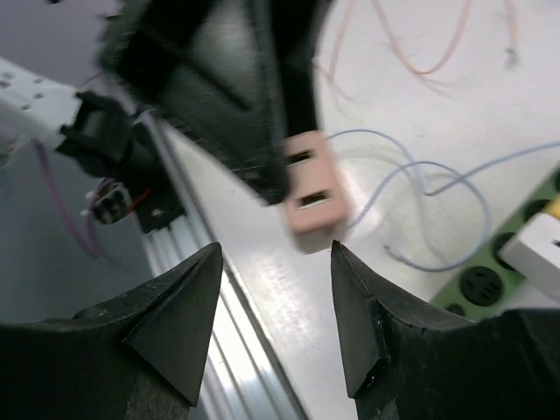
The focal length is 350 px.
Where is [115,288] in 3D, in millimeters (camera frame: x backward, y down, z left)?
(-470, 110, 235)

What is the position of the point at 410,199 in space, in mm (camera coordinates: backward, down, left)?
(-394, -10, -143)

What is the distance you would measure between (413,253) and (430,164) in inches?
4.33

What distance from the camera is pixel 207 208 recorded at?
0.477 m

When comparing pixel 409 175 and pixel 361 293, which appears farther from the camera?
pixel 409 175

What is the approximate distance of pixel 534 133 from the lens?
1.244 ft

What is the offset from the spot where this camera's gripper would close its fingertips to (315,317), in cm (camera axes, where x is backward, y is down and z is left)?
(-22.9, 10.1, -3.7)

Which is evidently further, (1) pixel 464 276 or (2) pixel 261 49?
(1) pixel 464 276

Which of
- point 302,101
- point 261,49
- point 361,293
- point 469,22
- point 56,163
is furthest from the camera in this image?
point 56,163

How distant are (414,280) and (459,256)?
0.053 metres

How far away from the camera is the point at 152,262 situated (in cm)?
46.7

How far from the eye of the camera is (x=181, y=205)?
0.483 m

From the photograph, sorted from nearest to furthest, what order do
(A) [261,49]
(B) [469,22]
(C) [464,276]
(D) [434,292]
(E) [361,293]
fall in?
(E) [361,293]
(A) [261,49]
(C) [464,276]
(D) [434,292]
(B) [469,22]

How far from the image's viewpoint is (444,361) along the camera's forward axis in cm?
4.5

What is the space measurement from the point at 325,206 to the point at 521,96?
401mm

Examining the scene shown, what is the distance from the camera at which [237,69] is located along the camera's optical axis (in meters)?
0.123

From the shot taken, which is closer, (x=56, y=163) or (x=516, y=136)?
(x=516, y=136)

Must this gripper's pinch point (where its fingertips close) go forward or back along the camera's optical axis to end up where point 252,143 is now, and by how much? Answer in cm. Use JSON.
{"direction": "back", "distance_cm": 2.5}

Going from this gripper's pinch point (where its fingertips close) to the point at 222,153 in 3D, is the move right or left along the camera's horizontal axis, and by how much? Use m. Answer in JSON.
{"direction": "left", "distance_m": 0.018}

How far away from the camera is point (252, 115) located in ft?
0.406

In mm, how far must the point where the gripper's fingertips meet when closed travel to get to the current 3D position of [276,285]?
267

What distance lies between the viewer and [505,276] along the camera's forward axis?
0.312 metres

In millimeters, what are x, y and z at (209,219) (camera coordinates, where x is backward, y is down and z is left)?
(-470, 15, 105)

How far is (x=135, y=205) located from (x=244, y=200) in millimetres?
170

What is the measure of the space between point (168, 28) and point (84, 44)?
2.082 feet

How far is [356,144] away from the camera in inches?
17.43

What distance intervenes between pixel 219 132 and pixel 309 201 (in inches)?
1.66
